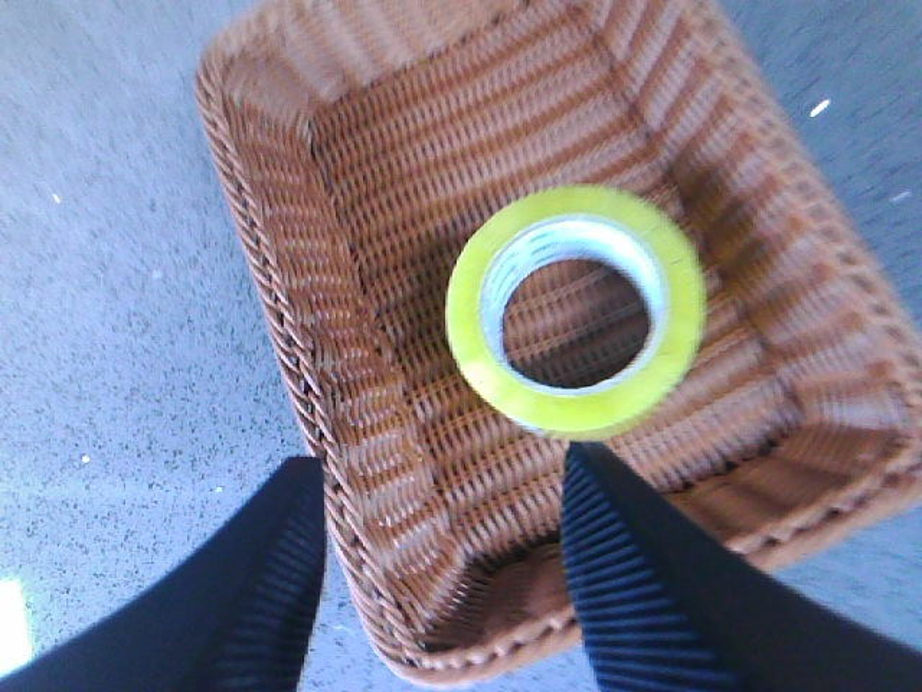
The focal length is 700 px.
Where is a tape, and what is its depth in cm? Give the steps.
Location: (578, 222)
Opposite edges: (484, 400), (668, 216)
Apparent size = √((668 − 484)² + (400 − 216)²) = 260 px
Actual size ≈ 11.3 cm
Depth = focal length × actual size / apparent size = 700 × 11.3 / 260 = 30.4 cm
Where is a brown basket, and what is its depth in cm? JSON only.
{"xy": [372, 126], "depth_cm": 40.4}
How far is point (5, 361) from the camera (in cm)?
44.3
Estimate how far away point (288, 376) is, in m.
0.33
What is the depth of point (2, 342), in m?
0.45
